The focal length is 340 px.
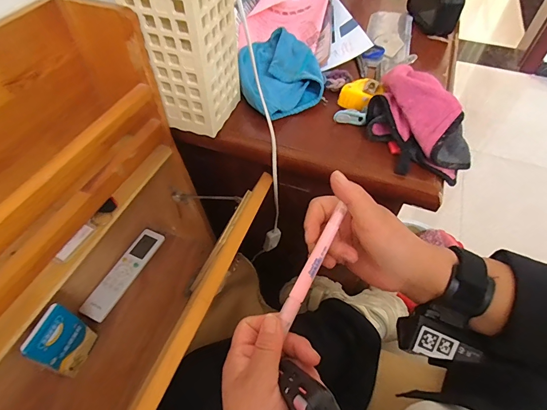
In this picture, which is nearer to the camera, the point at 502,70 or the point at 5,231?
the point at 5,231

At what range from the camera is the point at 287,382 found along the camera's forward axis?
25.4cm

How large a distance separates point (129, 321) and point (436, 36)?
0.791 metres

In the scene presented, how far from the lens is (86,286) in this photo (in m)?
0.600

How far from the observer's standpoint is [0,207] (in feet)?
1.016

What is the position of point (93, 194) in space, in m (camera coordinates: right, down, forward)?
(-0.209, -0.012, 0.396)

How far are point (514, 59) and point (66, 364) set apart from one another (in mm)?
2440

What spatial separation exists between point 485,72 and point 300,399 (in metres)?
2.207

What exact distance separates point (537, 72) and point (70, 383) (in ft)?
7.936

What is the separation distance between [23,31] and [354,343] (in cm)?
60.9

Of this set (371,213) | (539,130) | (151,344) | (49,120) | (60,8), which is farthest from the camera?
(539,130)

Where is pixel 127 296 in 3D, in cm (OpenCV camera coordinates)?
(-27.2, 17.1, 63.8)

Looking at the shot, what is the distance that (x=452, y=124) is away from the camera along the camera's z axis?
0.458m

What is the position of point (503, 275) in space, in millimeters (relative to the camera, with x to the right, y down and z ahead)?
(195, 60, 294)

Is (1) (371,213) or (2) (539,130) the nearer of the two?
(1) (371,213)

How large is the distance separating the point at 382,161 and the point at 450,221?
1063 millimetres

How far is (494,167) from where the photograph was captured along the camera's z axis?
152.3 cm

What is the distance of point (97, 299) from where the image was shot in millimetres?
612

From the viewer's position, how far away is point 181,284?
0.658m

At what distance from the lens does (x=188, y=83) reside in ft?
1.424

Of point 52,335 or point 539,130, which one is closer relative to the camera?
point 52,335

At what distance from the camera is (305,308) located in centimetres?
67.7

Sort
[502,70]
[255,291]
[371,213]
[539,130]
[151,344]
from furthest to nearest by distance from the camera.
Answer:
[502,70]
[539,130]
[255,291]
[151,344]
[371,213]
